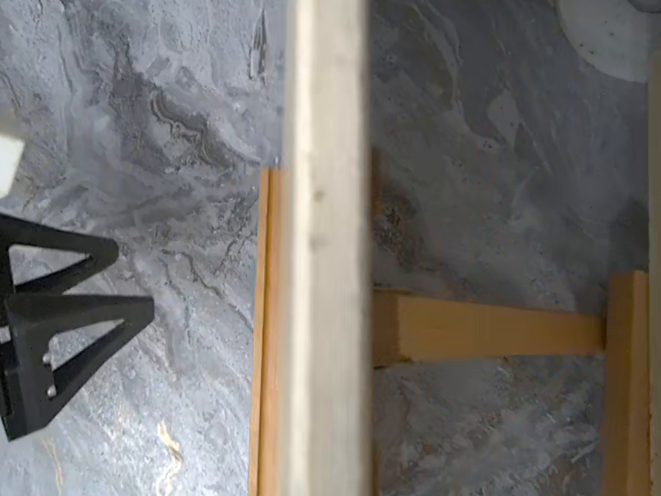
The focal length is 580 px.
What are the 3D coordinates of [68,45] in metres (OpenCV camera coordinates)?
(-0.213, -0.153, 0.456)

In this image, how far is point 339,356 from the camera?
0.06 m

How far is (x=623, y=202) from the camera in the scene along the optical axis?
382 mm

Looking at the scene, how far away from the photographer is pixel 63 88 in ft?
1.48

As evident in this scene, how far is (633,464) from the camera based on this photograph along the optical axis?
1.007 feet

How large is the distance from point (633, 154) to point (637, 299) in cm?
11.1

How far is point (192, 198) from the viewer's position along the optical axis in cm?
42.4

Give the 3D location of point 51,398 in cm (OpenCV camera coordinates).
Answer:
(-13.7, 6.8, 27.6)

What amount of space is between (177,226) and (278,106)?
11.1cm

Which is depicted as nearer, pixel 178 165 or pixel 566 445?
pixel 566 445

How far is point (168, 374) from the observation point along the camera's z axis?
40.8 cm

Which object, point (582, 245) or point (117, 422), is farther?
point (117, 422)

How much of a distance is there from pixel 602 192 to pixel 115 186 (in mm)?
346

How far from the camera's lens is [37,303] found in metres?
0.27

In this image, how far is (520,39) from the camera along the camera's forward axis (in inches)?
15.97

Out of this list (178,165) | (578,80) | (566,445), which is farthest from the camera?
(178,165)

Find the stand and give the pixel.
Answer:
[489, 332]

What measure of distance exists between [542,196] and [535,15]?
120mm
